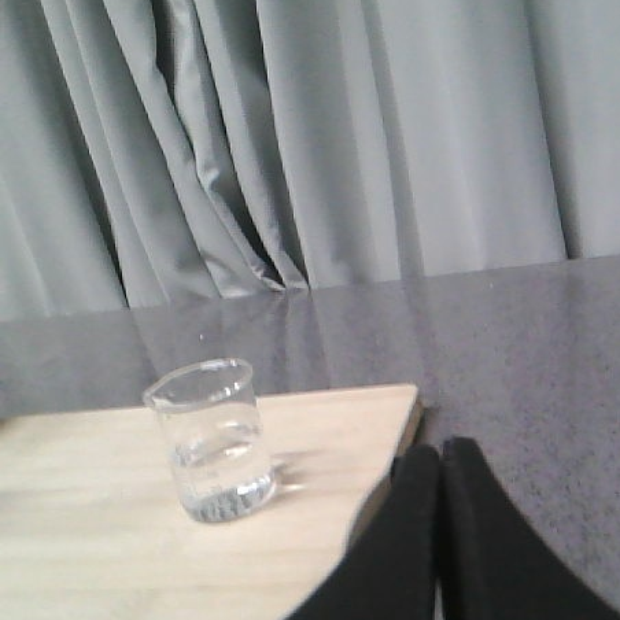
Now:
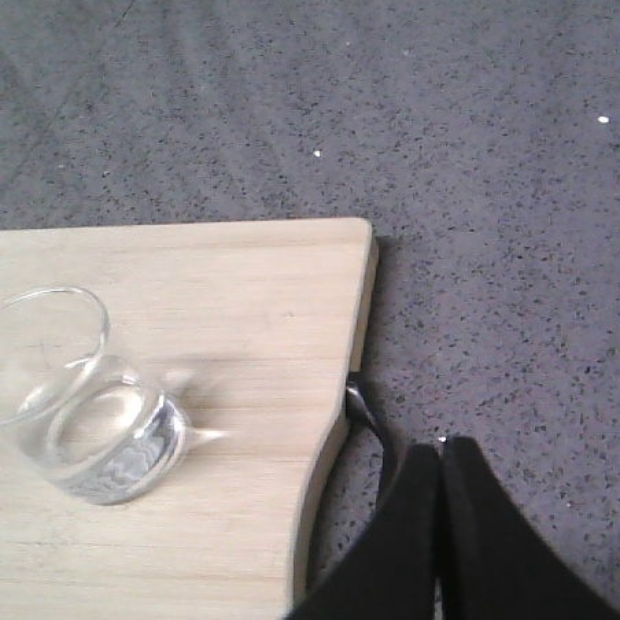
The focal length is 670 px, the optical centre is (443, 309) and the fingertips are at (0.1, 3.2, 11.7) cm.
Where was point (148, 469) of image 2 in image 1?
[249, 497]
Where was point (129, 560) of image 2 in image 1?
[227, 548]
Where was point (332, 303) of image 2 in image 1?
[387, 423]
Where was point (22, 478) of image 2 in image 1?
[159, 514]
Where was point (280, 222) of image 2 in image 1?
[356, 389]
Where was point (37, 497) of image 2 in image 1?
[166, 524]
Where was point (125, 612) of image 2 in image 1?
[221, 571]
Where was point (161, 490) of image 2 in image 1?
[253, 516]
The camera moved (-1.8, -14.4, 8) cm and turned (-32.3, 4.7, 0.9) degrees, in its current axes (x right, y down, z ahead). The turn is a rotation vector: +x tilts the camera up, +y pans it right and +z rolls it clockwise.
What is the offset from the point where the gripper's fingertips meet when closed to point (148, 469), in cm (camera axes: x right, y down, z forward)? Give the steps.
Same point in image 1: (249, 497)
Lens distortion: small
Corrected for the turn = (249, 497) rotated by (32.3, -4.7, -0.9) degrees = (186, 112)
Parallax in y = 112 − 469 = -357 px
Pixels from centre = 112 − 309 = -197 px
Depth = (focal length × move down − pixels from centre × move ahead) / parallax = (670 × (-14.4) − (-197) × 8) / (-357) = (-9648 − (-1576)) / (-357) = -8072 / (-357) = 22.6 cm
Right of the camera ≈ -9.8 cm
Down from the camera ≈ 5.4 cm
Offset = (right, down, depth) − fingertips = (-9.8, 5.4, 22.6) − (0.1, 3.2, 11.7) = (-9.9, 2.2, 10.9) cm
Between the fingers? no
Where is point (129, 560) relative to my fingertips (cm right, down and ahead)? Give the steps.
Same point in image 1: (227, 548)
Lens distortion: small
Corrected for the turn = (227, 548) rotated by (32.3, -4.7, -0.9) degrees = (173, 163)
Parallax in y = 163 − 560 = -397 px
Pixels from centre = 163 − 309 = -146 px
Depth = (focal length × move down − pixels from centre × move ahead) / parallax = (670 × (-14.4) − (-146) × 8) / (-397) = (-9648 − (-1168)) / (-397) = -8480 / (-397) = 21.4 cm
Right of the camera ≈ -9.9 cm
Down from the camera ≈ 7.9 cm
Offset = (right, down, depth) − fingertips = (-9.9, 7.9, 21.4) − (0.1, 3.2, 11.7) = (-10.0, 4.7, 9.7) cm
Between the fingers? no
